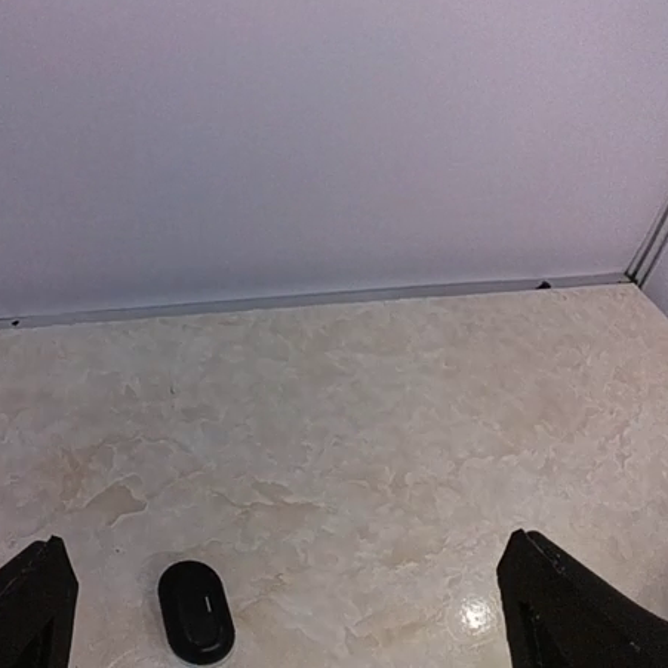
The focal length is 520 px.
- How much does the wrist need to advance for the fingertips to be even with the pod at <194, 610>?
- Approximately 4.0 inches
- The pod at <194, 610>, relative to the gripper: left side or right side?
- Left
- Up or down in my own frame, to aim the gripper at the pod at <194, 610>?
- Down
